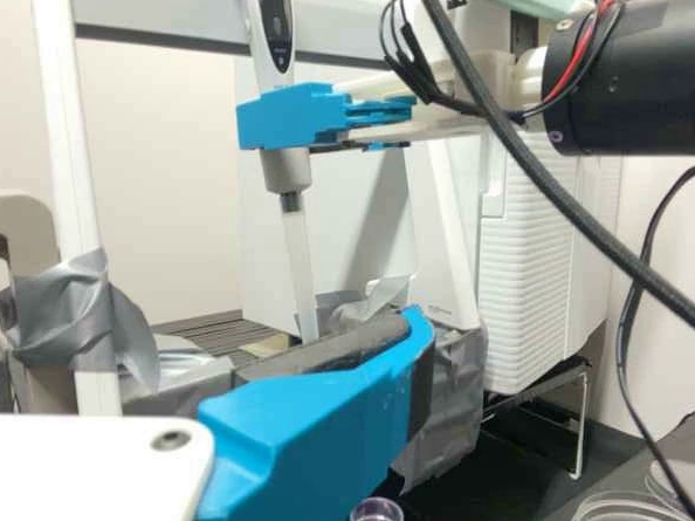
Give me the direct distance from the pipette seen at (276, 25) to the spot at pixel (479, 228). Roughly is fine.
approx. 0.24 m

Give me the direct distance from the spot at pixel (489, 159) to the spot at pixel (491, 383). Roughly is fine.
approx. 0.20 m

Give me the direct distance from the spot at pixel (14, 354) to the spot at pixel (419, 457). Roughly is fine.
approx. 0.29 m

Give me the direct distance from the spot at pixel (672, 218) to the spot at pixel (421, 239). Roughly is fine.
approx. 0.39 m

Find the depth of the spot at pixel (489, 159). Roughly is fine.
approx. 0.44 m

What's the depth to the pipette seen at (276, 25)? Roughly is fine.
approx. 0.34 m

